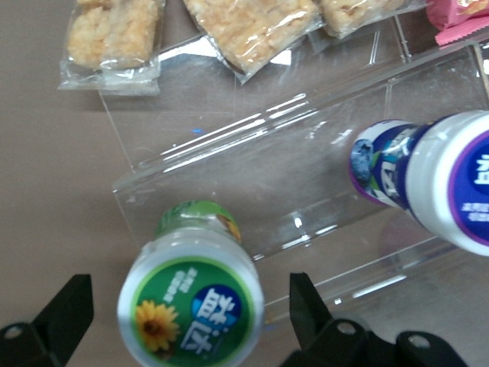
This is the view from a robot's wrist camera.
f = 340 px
Query: Which side of the blue-lidded canister would you tap to send it away from the middle of the picture, left or right?
Result: left
Query: Would choosing the green gum be an error if the request was for whichever of the green gum and the blue-lidded canister is further left in the image?
Result: no
Query: In top-left-origin pixel coordinates, would checking whether the y of the green gum is below the y of the blue-lidded canister numerically return true?
Result: no
